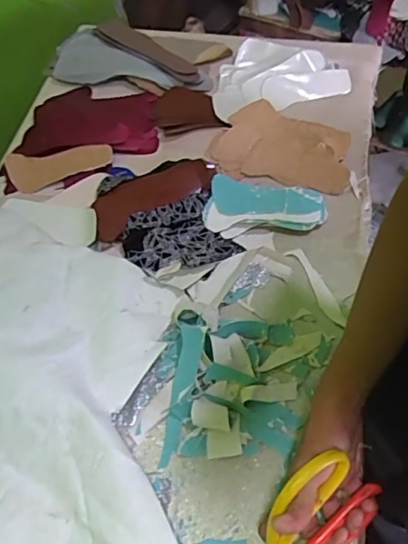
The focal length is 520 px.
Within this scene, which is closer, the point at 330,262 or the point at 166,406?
the point at 166,406

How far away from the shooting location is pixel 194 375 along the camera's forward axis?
0.631 meters

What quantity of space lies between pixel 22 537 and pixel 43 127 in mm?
598

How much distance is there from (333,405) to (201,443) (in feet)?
0.667

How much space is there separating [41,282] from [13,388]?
6.43 inches

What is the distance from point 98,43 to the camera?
958 mm

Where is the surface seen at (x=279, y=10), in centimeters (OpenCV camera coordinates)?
(18.7, -65.1, 126.8)

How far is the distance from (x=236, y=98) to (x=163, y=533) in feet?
2.327

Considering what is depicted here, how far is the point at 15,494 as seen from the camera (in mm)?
573

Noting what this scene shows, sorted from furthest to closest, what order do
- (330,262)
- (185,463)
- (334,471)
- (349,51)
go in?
(349,51)
(330,262)
(185,463)
(334,471)

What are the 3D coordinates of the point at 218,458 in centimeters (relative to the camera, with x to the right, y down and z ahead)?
(1.7, 21.1, 58.5)

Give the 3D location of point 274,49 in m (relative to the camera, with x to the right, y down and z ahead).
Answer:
(0.130, -0.406, 0.933)

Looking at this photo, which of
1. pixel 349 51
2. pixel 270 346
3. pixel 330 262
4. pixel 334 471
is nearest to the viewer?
pixel 334 471

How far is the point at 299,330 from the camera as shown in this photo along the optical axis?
666 millimetres

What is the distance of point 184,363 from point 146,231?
0.216 m

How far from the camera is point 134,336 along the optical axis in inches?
26.35

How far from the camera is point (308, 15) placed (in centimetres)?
124.4

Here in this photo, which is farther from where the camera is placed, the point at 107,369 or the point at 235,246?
the point at 235,246

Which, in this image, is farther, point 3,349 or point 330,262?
point 330,262

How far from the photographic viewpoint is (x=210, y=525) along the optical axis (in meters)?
0.550

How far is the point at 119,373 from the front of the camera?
63.4 cm

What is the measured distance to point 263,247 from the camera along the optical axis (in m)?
0.735

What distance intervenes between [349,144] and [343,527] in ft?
1.858
